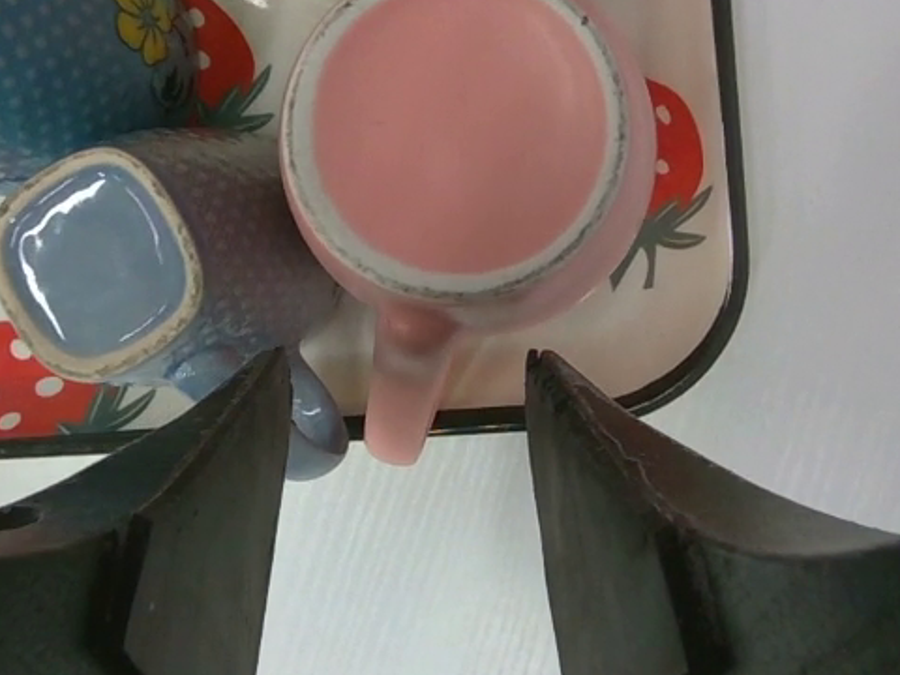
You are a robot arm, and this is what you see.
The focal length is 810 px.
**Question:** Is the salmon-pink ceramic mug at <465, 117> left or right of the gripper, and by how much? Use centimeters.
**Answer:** right: 1.0 cm

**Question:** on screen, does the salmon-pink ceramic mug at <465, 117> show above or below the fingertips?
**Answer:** above

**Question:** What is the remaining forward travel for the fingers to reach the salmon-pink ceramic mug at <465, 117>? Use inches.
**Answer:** 0.9 in

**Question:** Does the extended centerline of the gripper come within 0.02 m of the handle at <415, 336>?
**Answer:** yep

